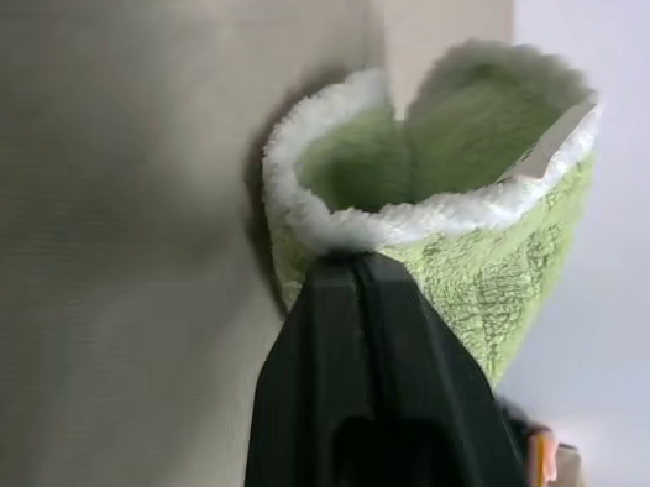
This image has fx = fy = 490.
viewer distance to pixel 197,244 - 9.2 cm
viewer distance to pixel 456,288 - 11.3 cm
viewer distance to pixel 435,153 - 13.5 cm
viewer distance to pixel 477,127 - 13.1 cm
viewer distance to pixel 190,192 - 8.9 cm
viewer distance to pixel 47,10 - 6.3 cm
